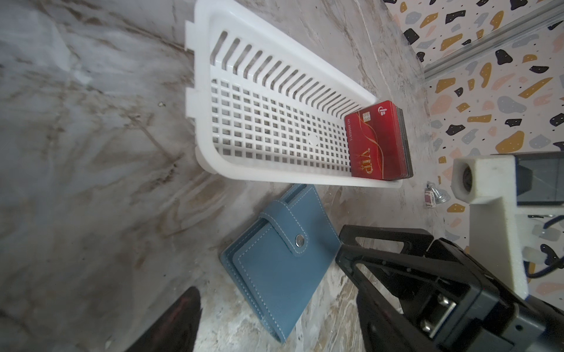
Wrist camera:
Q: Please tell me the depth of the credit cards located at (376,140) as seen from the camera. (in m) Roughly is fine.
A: 0.24 m.
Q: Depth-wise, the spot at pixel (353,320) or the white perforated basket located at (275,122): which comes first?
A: The white perforated basket located at (275,122).
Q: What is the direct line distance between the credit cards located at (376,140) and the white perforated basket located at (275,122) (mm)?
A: 135 mm.
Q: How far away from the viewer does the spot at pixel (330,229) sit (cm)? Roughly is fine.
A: 20 cm.
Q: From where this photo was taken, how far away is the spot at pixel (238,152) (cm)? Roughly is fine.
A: 16 cm.
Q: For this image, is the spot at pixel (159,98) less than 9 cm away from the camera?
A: No.
